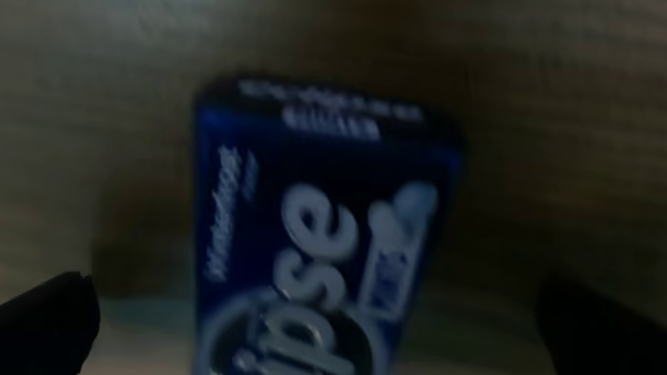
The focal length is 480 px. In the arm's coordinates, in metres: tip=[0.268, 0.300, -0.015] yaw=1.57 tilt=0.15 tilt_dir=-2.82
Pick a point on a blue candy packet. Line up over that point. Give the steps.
Blue candy packet: pixel (326, 250)
Where the gripper would land: (324, 278)
Error right in the picture ~ 0.001 m
Error up in the picture ~ 0.023 m
Picture right, in the arm's axes = (cos(yaw), sin(yaw)) = (cos(1.57), sin(1.57)) = (0.001, 1.000)
Picture up, in the arm's axes = (-sin(yaw), cos(yaw)) = (-1.000, 0.001)
Move = error right * picture right + error up * picture up = 0.001 * (0.001, 1.000) + 0.023 * (-1.000, 0.001) = (-0.023, 0.001) m
Target = tip + move = (0.268, 0.300) + (-0.023, 0.001) = (0.245, 0.301) m
Distance to move = sqrt((-0.023)**2 + 0.001**2) = 0.023 m
Lined up before the move (within 0.02 m)? 0.023 >= 0.02, so no
